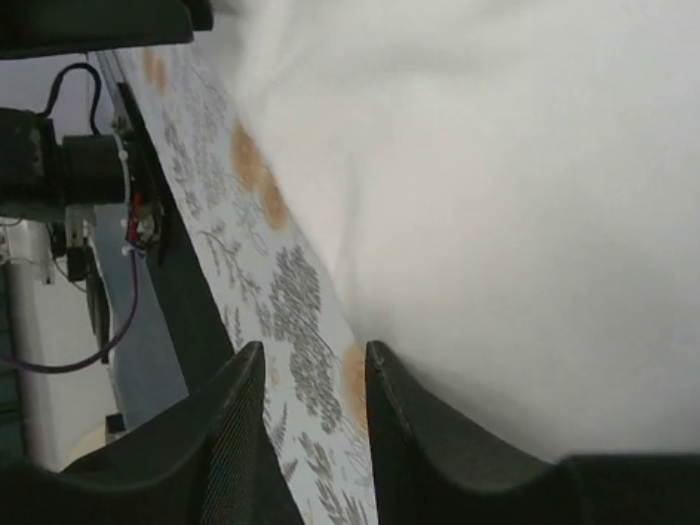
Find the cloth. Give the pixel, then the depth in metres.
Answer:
(556, 166), 0.129 metres

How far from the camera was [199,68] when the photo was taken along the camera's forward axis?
1.084 feet

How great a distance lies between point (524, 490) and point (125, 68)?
0.545 m

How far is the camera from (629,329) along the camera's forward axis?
0.119 m

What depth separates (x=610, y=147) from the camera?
4.63 inches

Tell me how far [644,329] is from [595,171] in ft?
0.108

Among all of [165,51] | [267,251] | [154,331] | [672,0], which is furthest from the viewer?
[154,331]

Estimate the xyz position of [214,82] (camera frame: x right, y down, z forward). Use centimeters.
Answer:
(-7.3, -9.7, 31.1)

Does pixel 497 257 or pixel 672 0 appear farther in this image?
pixel 497 257

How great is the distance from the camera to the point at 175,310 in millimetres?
456

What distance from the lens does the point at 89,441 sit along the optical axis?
5.274 ft

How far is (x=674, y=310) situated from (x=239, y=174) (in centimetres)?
22.5

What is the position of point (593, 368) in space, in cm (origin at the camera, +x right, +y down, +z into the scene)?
(5.2, 2.3, 12.7)

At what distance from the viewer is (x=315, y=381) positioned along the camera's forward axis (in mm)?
249

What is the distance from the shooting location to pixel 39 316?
5.883 ft

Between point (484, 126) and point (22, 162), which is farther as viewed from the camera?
point (22, 162)

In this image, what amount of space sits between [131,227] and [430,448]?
458 mm

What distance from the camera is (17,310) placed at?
1.792 meters
